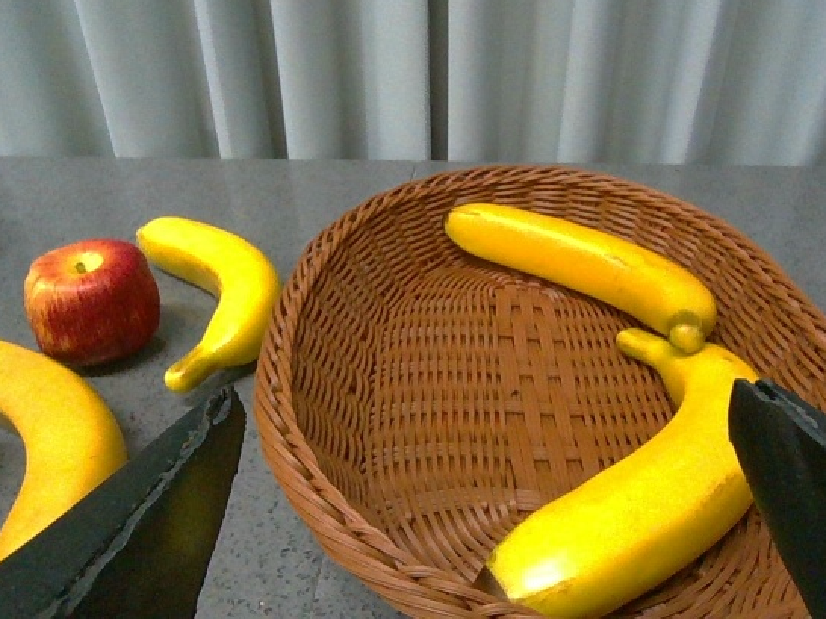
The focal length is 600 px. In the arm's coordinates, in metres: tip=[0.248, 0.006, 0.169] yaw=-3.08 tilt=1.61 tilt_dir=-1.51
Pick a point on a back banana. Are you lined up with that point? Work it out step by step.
Back banana: pixel (578, 264)
Where the gripper would land, going straight down: below the image
Offset right in the image ≈ 0.083 m
Offset up in the image ≈ 0.243 m
Image right, in the arm's axes = (cos(yaw), sin(yaw)) = (cos(-3.08), sin(-3.08)) = (-0.998, -0.062)
Image up, in the arm's axes = (-sin(yaw), cos(yaw)) = (0.062, -0.998)
Move = offset right × image right + offset up × image up = 0.083 × (-0.998, -0.062) + 0.243 × (0.062, -0.998) = (-0.068, -0.248) m
Target = tip + move = (0.248, 0.006) + (-0.068, -0.248) = (0.180, -0.242) m
Length of the move = √((-0.068)² + (-0.248)²) = 0.257 m
Lined up (within 0.02 m)? 0.257 ≥ 0.02, so no
